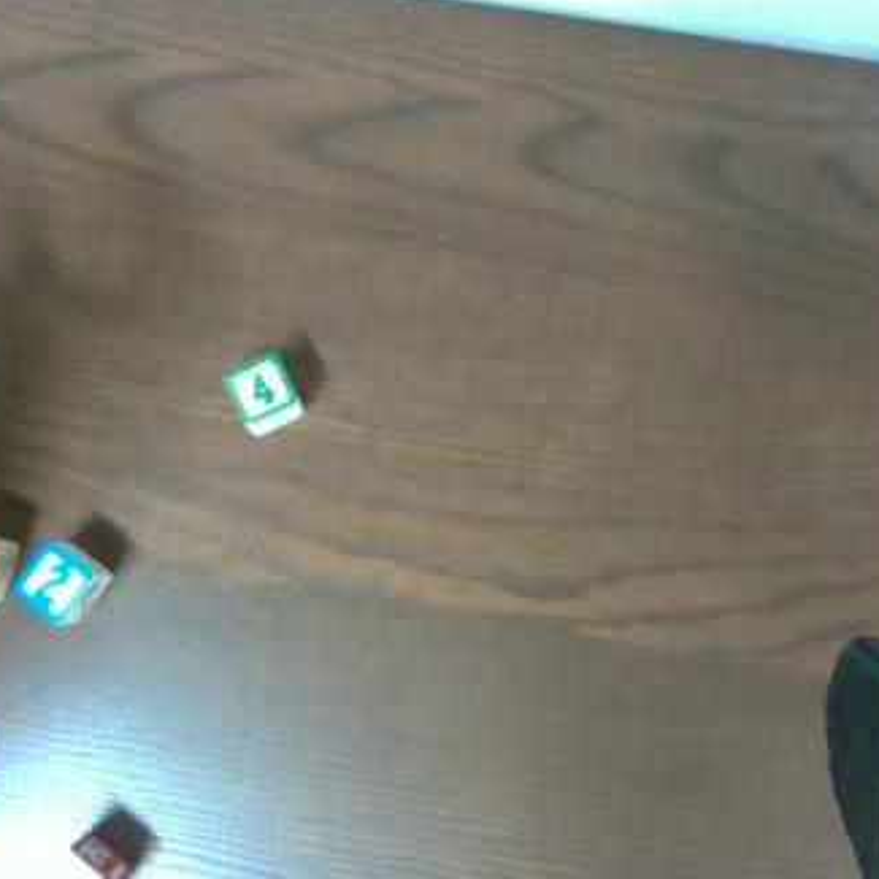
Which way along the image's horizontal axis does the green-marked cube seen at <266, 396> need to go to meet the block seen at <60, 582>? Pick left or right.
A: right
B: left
B
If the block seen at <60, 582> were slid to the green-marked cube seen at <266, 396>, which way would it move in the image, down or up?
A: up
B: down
A
